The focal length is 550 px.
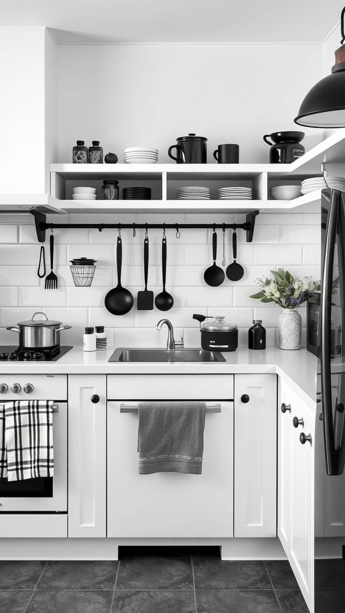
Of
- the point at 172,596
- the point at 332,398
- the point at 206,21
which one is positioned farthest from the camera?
the point at 206,21

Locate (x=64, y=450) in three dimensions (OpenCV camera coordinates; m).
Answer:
(-0.50, 0.67, 2.55)

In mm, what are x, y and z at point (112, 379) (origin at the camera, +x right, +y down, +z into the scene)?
(-279, 340, 2539)

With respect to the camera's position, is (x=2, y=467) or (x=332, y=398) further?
(x=2, y=467)

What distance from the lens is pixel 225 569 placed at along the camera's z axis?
2.53 metres

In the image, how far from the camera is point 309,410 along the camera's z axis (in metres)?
1.98

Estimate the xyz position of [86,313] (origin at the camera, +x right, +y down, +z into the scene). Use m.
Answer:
(-0.49, 0.04, 3.12)

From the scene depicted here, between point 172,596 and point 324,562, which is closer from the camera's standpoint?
point 324,562

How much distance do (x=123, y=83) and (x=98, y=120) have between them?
0.24m

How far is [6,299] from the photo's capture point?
3.11 m

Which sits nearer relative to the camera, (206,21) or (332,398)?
(332,398)

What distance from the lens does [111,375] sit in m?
2.54

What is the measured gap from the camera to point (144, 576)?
8.01ft

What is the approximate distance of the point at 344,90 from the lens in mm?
1402

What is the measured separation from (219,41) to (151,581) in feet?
8.97

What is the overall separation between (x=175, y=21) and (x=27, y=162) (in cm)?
102

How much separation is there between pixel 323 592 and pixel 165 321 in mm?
1600

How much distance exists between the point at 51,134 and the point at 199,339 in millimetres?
1370

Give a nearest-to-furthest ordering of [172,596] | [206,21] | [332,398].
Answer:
[332,398] → [172,596] → [206,21]

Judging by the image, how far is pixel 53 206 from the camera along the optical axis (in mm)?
2723

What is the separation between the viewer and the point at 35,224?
2.96 m

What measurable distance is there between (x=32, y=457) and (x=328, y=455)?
1.43 metres

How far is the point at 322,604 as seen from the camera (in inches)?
67.1
